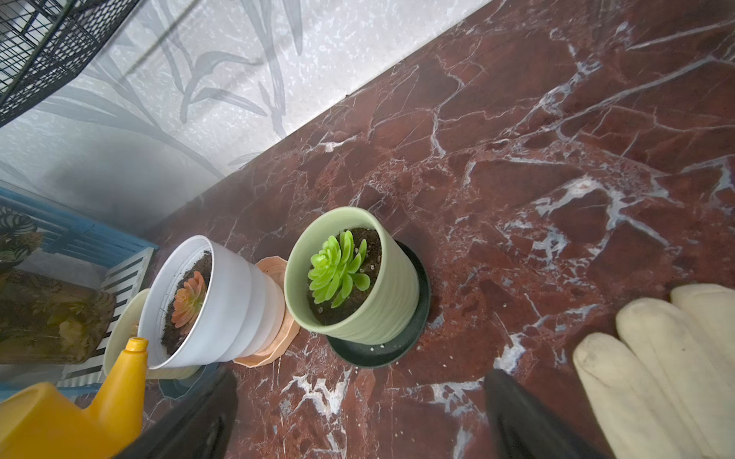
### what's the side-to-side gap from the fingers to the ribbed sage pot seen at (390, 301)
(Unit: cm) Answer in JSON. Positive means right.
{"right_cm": 2.3}

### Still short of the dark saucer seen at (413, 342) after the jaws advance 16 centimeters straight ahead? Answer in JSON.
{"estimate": false}

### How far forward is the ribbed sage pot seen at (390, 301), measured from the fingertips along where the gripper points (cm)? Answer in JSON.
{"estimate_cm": 9.7}

